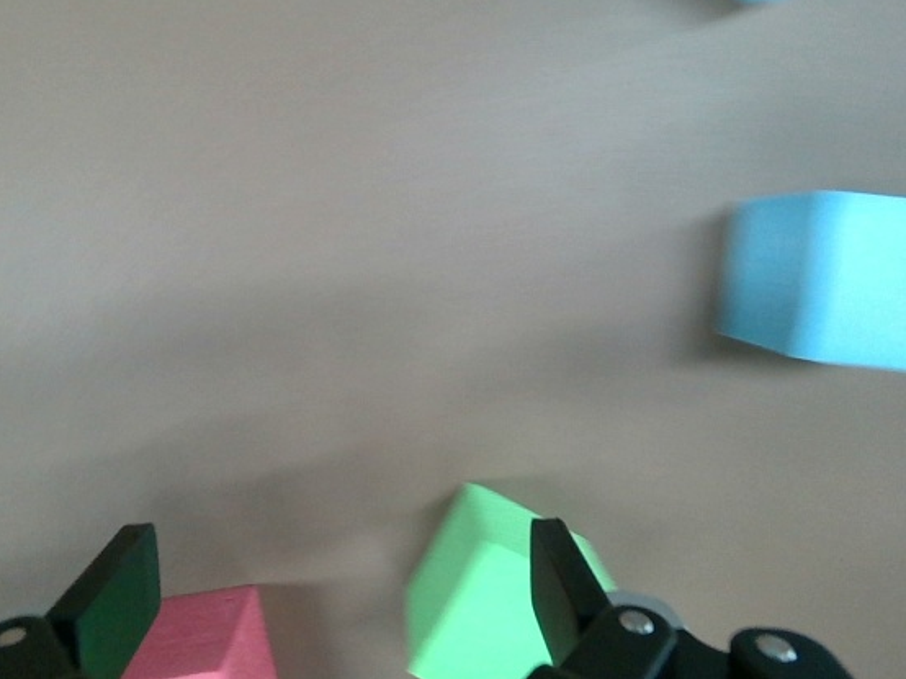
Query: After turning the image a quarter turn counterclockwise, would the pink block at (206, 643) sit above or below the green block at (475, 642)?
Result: Below
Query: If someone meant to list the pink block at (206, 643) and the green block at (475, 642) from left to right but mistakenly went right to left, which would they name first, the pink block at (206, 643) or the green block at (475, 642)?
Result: The green block
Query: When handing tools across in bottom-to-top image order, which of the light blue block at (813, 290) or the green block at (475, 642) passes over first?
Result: The green block
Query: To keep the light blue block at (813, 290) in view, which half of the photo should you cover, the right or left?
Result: Left
